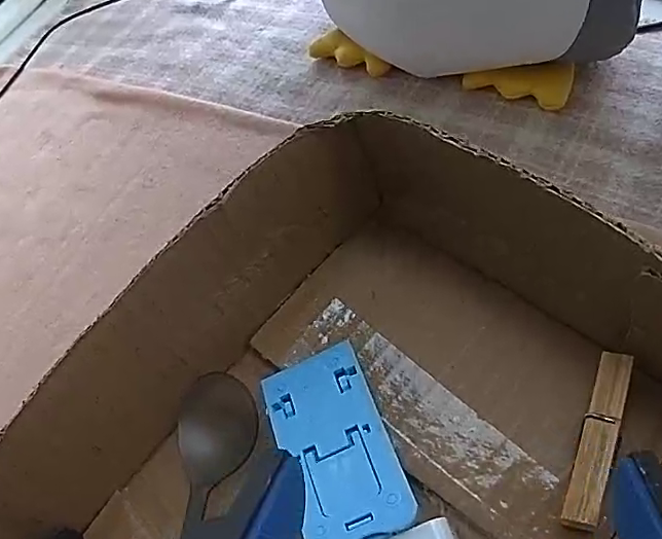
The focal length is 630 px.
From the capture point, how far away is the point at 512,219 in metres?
0.207

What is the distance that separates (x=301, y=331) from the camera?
25.2cm

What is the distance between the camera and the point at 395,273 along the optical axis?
0.836 feet

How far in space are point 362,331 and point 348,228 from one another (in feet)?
0.159

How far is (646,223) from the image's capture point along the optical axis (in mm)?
242

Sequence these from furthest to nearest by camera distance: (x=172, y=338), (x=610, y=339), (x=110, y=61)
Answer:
(x=110, y=61) > (x=172, y=338) > (x=610, y=339)

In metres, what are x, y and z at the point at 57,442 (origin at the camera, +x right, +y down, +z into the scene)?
(-0.104, 0.061, 0.214)

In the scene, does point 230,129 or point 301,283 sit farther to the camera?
point 230,129

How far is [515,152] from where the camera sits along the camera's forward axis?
283mm

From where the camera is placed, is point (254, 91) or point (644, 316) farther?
point (254, 91)

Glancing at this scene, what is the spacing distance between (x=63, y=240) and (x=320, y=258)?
16.9 centimetres

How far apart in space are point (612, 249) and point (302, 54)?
0.255 m

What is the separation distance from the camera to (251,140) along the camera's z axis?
0.335 metres

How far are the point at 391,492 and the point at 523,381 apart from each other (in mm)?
66

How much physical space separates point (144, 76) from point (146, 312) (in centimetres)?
24.9

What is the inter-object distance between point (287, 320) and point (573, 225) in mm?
122

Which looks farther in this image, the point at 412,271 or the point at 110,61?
the point at 110,61

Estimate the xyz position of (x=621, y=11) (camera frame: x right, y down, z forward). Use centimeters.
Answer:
(13.2, -12.5, 26.0)

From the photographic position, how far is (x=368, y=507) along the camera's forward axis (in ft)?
0.596

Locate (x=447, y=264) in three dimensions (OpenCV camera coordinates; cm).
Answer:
(4.6, -0.2, 25.0)

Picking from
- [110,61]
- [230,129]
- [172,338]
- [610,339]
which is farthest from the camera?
[110,61]

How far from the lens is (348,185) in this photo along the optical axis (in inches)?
10.15

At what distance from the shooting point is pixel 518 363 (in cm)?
21.8
